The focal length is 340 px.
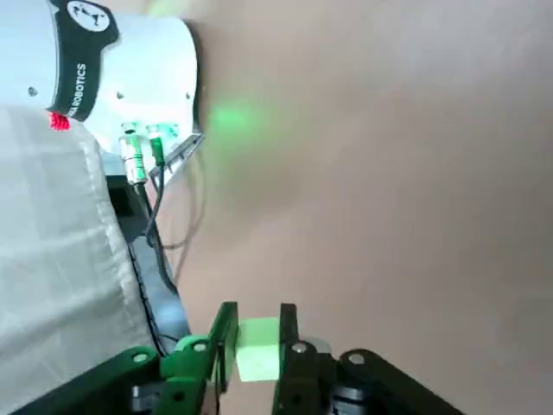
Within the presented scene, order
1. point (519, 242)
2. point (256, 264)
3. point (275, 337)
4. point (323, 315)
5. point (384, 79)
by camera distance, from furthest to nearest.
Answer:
1. point (256, 264)
2. point (323, 315)
3. point (384, 79)
4. point (519, 242)
5. point (275, 337)

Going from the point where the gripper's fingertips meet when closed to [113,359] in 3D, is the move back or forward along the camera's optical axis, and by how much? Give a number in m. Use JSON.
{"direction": "back", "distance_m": 0.053}

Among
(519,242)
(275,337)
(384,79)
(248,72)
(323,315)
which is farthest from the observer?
(248,72)

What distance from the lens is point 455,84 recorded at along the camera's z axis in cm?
21.0

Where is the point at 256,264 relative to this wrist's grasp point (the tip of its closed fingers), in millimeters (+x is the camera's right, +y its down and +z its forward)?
(-17, 9, 228)

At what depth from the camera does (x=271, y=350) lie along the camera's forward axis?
0.14 meters

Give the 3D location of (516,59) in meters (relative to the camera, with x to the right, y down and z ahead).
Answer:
(0.135, -0.087, 0.188)

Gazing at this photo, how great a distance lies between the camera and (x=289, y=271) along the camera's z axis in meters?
0.34

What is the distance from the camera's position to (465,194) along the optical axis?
21.7 cm

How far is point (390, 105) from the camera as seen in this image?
0.792ft

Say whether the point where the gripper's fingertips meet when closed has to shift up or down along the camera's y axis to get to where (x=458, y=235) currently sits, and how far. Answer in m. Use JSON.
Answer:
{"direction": "up", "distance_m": 0.035}

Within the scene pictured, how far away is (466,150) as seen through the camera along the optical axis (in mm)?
214

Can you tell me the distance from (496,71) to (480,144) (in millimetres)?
43

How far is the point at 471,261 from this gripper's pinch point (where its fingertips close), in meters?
0.15

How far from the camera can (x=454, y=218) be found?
223 mm

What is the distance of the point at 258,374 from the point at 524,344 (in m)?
0.17

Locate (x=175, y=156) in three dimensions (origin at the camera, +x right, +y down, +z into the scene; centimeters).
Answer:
(-14.7, -8.1, 48.1)

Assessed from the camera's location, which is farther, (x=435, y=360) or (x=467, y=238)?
(x=435, y=360)

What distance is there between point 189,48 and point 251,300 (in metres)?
0.31

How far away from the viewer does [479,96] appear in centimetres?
20.3

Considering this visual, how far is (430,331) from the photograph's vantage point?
0.24 m

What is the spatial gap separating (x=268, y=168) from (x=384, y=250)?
0.489ft

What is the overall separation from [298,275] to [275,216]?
0.07m

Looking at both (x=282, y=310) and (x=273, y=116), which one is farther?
(x=273, y=116)

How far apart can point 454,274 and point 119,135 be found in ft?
1.33

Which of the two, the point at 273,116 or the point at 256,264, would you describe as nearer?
the point at 273,116

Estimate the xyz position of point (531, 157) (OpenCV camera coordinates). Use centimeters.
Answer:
(14.2, -3.1, 18.6)
